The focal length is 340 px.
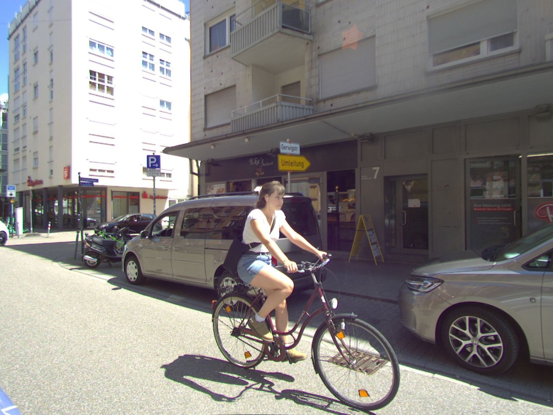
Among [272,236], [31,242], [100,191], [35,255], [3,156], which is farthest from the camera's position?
[3,156]

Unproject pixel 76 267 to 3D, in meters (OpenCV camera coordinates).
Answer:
(-5.56, 1.62, 9.22)

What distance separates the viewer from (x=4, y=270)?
28.6ft

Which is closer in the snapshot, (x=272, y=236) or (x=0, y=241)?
(x=272, y=236)

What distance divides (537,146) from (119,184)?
2375cm

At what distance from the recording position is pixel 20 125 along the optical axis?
96.2ft

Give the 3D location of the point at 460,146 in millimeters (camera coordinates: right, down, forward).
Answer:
(4252, -1369, 8310)

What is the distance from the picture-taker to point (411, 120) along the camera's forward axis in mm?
8534

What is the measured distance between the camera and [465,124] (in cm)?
824

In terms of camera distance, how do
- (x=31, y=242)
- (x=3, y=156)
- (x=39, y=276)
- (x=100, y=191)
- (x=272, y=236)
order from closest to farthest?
(x=272, y=236) < (x=39, y=276) < (x=31, y=242) < (x=100, y=191) < (x=3, y=156)

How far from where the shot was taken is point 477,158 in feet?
26.6

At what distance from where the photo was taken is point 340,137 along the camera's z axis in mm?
10015

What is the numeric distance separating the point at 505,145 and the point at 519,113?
0.67 m

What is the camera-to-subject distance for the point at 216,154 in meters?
12.5

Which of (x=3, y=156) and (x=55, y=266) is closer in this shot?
(x=55, y=266)

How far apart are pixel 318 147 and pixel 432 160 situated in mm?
2985

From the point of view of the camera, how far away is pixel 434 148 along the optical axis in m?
8.63

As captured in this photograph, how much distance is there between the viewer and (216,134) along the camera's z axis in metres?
12.8

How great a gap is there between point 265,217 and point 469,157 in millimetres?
6721

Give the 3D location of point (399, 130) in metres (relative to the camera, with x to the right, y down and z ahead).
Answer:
(3.14, -1.92, 9.06)

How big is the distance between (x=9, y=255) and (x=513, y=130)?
15456 millimetres

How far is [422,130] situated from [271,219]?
6966 millimetres

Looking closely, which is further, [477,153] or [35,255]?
[35,255]
